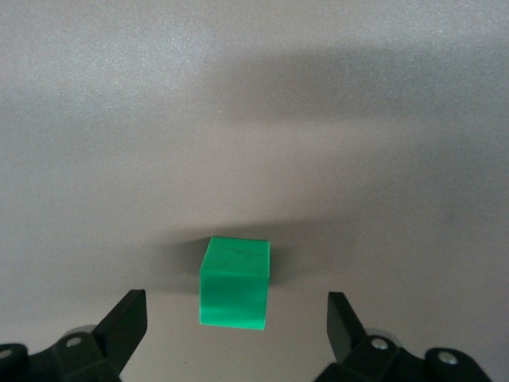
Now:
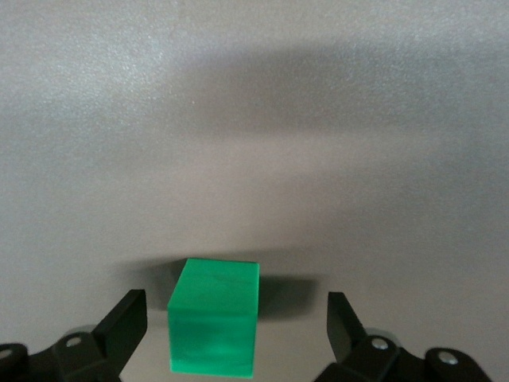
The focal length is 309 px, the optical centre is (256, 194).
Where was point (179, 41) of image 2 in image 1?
[203, 42]
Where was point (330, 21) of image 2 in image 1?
[337, 25]
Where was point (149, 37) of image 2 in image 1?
[178, 39]
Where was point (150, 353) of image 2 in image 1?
[174, 317]
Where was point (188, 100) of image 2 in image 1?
[211, 94]
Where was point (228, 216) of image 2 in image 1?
[244, 197]
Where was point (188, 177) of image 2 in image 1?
[209, 161]
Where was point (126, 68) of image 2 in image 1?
[157, 66]
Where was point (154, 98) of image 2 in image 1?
[181, 92]
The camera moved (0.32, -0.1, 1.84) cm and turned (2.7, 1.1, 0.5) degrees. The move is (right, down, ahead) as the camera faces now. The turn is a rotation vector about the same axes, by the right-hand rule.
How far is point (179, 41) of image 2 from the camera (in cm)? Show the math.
Match in image 1: (203, 42)
Lens distortion: small
With the camera's turn undone = (203, 42) rotated by (-2.7, -1.1, -0.5) degrees = (197, 60)
Shift in y = 60 - 41 = 19 px
Pixels from centre = 60 - 194 = -134 px
Depth = (focal length × move down - pixels from centre × move ahead) / shift = (309 × (-0.1) - (-134) × 1.84) / 19 = (-30.9 - (-246.56)) / 19 = 215.66 / 19 = 11.4 cm
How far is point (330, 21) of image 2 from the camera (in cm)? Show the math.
Match in image 1: (337, 25)
Lens distortion: small
With the camera's turn undone = (337, 25) rotated by (-2.7, -1.1, -0.5) degrees = (327, 44)
Shift in y = 44 - 21 = 23 px
Pixels from centre = 44 - 194 = -150 px
Depth = (focal length × move down - pixels from centre × move ahead) / shift = (309 × (-0.1) - (-150) × 1.84) / 23 = (-30.9 - (-276)) / 23 = 245.1 / 23 = 10.7 cm
